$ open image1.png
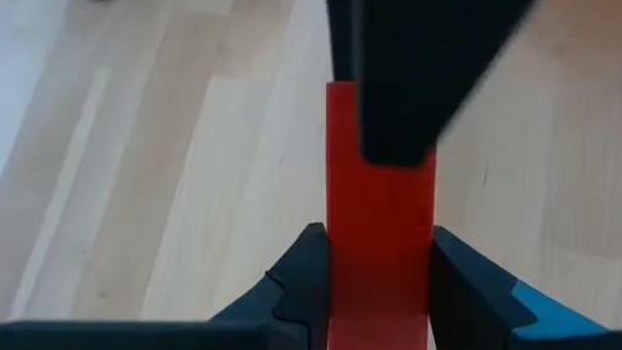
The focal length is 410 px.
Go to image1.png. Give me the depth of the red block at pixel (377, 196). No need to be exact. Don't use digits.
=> three inches
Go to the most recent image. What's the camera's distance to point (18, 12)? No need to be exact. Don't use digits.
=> fifteen inches
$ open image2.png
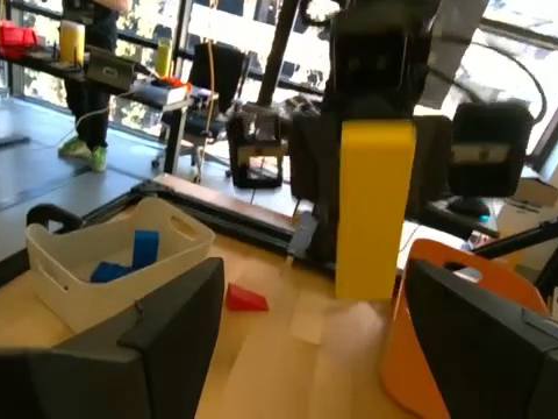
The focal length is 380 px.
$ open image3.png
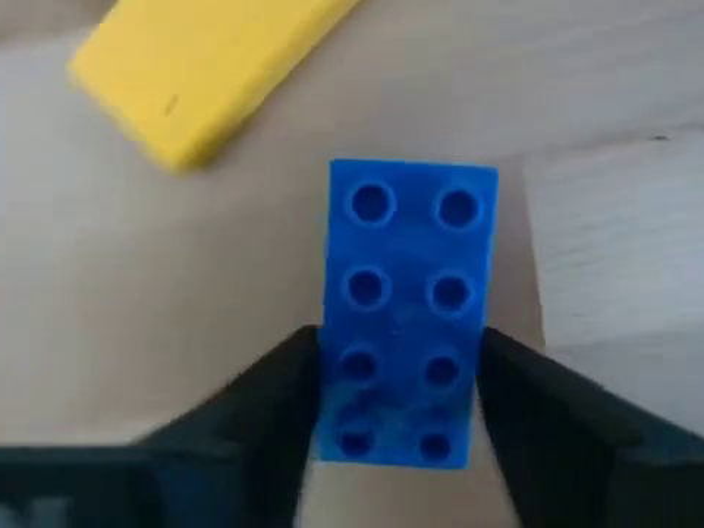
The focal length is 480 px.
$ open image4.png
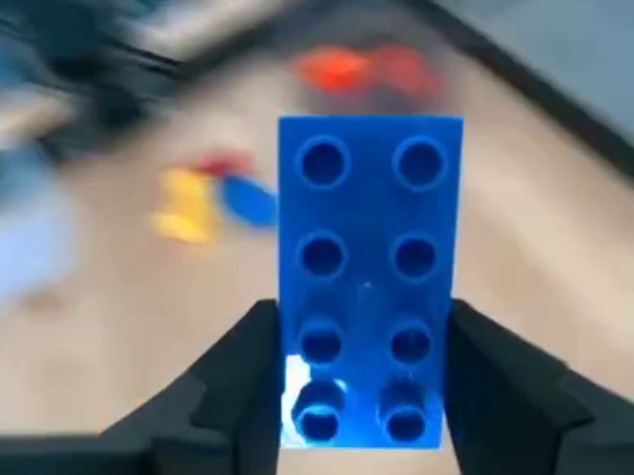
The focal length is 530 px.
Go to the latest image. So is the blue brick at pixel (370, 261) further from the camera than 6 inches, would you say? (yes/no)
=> no
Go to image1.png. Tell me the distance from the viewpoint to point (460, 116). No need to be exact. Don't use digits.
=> eleven inches
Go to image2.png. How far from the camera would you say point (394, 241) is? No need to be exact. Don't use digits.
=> eight inches
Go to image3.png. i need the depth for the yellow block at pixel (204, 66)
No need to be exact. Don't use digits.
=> four inches
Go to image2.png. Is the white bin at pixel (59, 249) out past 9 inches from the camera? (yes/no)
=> yes
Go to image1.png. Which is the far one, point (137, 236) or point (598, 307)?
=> point (137, 236)
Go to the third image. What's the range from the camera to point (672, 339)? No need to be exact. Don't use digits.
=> four inches
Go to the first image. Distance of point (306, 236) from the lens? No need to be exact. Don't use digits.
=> four inches
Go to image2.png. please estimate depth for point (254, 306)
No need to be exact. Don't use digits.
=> twenty-one inches
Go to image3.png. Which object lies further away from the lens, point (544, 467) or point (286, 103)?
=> point (286, 103)
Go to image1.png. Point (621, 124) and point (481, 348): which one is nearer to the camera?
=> point (481, 348)
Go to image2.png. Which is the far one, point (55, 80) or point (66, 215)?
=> point (55, 80)
